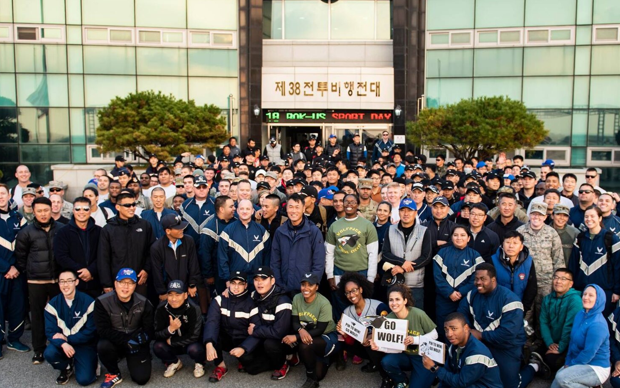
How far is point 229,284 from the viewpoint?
6.38m

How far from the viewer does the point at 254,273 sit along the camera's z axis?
643 cm

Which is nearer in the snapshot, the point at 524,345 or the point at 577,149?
the point at 524,345

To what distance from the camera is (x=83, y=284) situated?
7.10m

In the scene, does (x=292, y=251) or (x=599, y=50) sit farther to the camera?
(x=599, y=50)

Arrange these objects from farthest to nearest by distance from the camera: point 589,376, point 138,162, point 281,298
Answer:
point 138,162 > point 281,298 > point 589,376

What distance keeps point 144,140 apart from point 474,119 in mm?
10740

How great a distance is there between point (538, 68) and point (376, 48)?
23.0 ft

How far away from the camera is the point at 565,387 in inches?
218

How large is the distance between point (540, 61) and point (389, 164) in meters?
13.6

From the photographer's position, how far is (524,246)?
6393 millimetres

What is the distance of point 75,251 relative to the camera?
6.91 m

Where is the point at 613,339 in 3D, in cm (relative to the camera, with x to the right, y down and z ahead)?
(322, 154, 582)

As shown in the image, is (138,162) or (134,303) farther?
(138,162)

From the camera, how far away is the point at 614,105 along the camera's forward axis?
23.4m

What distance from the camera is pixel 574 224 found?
789cm

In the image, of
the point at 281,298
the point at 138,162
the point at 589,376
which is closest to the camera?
the point at 589,376

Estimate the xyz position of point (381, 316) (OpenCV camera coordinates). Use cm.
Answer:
(77, 132, 594)

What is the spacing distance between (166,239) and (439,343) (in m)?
3.47

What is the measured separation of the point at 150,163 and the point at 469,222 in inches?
434

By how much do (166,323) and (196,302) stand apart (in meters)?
0.77

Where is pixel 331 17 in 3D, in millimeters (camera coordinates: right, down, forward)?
(953, -7914, 24769)

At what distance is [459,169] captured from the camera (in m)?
13.8
